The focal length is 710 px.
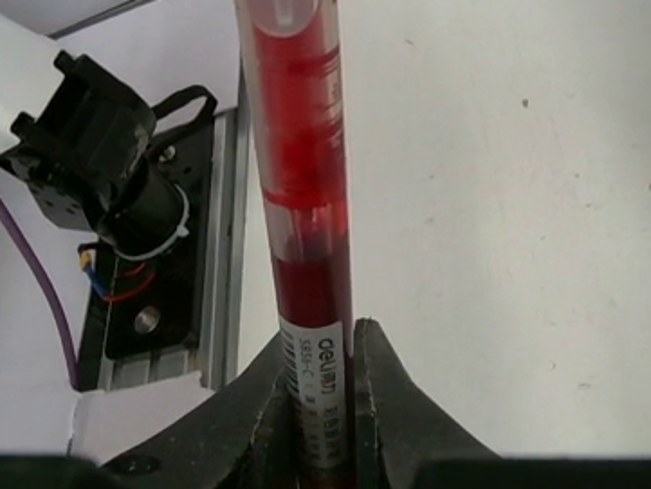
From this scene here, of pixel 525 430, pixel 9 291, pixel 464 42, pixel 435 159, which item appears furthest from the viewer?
pixel 9 291

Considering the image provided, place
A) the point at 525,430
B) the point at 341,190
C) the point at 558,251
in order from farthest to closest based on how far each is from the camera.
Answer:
the point at 558,251, the point at 525,430, the point at 341,190

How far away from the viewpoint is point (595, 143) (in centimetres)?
42.8

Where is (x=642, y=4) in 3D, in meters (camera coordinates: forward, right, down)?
(0.470, 0.217, -0.164)

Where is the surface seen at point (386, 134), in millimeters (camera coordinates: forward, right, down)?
(502, 44, -78)

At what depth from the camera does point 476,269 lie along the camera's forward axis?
0.41m

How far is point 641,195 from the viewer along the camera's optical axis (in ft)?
1.30

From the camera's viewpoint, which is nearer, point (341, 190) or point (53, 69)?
point (341, 190)

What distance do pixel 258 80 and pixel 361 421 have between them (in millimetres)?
45

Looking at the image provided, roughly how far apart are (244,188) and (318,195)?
1.487 ft

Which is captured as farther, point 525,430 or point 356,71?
point 356,71

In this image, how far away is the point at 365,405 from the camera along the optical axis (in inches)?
3.79

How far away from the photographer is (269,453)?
0.275 ft

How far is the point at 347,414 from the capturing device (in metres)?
0.10

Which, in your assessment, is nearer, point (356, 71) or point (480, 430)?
point (480, 430)

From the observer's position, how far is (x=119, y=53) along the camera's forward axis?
2.275 feet

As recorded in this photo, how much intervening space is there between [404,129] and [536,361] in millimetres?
199

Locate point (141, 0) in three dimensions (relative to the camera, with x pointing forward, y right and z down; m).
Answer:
(0.735, -0.187, -0.249)

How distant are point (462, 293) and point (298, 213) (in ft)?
1.11

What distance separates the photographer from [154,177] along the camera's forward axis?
47.9cm

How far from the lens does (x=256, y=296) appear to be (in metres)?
0.47

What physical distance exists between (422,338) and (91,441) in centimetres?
22.8

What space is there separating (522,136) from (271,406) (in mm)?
393
